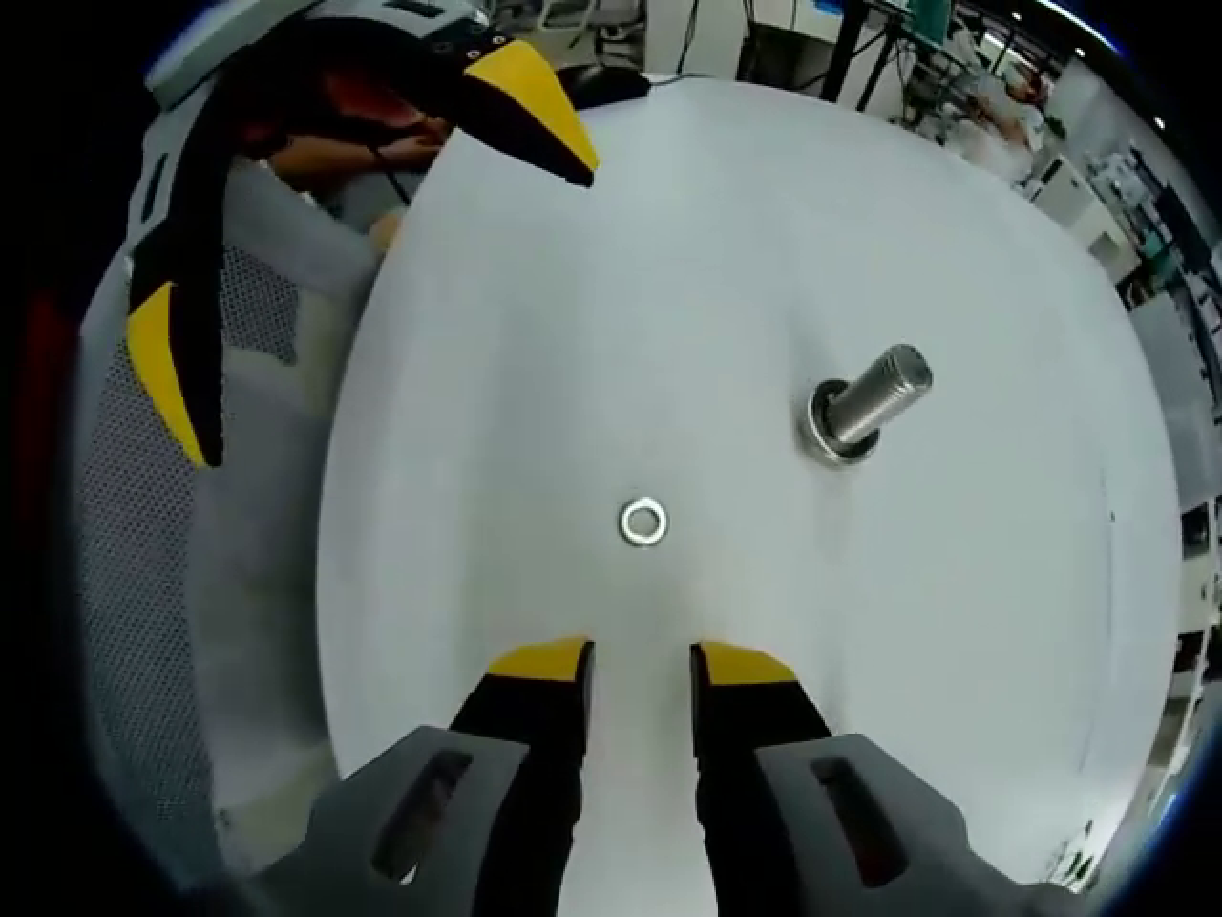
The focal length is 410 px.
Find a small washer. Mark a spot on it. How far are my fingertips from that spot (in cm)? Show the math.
Where the fingertips would meet: at (636, 652), depth ≈ 12.5 cm
Small washer: at (646, 505), depth ≈ 15.9 cm
Ahead = object depth - fingertip depth = 15.9 - 12.5 = 3.4 cm
Right of the fingertips ≈ 0.4 cm
Down from the fingertips ≈ -4.7 cm
Distance = sqrt(ahead^2 + right^2 + down^2) = sqrt(3.4^2 + 0.4^2 + (-4.7)^2) = 5.8 cm
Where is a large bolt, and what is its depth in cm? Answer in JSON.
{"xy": [846, 411], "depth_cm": 13.5}
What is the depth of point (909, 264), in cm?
20.0
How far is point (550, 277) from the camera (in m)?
0.19
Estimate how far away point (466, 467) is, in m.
0.16
